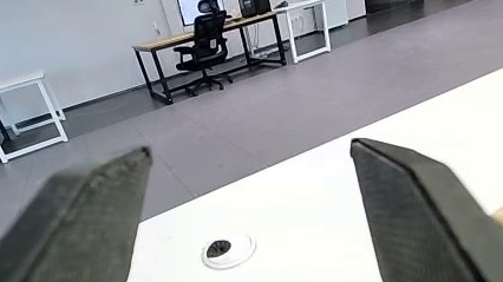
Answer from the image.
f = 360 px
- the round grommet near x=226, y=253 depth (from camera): 15.5 in
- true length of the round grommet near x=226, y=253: 2.4 in
